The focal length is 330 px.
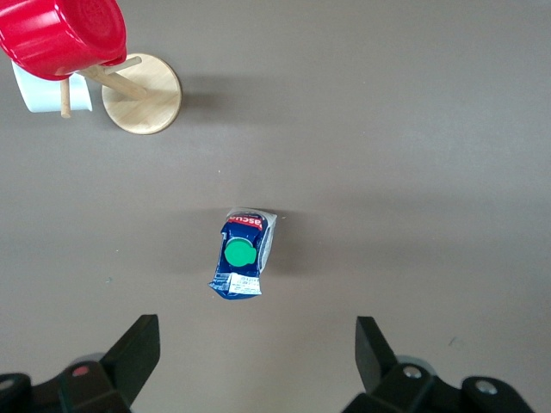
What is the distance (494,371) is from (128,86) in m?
0.788

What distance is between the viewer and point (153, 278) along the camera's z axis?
0.587 m

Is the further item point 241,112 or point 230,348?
point 230,348

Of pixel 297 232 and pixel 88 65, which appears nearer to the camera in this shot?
pixel 88 65

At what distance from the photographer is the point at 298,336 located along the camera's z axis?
0.602 m

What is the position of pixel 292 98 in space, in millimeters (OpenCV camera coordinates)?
(23, -182, 542)

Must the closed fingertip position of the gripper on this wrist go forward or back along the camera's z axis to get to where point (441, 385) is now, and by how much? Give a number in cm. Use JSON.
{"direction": "back", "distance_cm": 5.8}

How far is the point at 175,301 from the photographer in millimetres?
593

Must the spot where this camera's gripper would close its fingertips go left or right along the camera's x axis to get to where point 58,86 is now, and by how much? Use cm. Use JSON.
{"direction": "left", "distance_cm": 23.7}

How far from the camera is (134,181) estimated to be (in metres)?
0.562

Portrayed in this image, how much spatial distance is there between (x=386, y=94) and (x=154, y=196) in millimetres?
422

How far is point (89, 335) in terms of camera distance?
1.978ft

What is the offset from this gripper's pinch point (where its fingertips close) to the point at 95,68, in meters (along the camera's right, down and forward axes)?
(-0.194, -0.220, 0.204)

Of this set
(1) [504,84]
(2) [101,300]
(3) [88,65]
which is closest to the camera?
(3) [88,65]

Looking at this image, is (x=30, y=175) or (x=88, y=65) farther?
(x=30, y=175)

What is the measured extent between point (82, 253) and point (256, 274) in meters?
0.372

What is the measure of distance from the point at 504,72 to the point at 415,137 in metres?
0.174

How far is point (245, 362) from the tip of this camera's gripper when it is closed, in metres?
0.499

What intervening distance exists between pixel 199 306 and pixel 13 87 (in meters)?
0.477

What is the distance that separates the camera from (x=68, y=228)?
0.574 metres

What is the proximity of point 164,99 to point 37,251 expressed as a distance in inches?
13.81

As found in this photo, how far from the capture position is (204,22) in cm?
52.6

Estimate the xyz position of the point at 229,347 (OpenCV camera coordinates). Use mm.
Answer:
(-89, 250, 606)

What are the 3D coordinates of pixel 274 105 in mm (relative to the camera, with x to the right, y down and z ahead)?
(-7, -171, 544)

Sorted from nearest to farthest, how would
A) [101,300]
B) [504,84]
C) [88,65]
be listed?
[88,65] → [504,84] → [101,300]

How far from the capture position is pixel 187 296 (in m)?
0.591

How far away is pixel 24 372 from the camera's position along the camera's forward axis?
0.614 metres
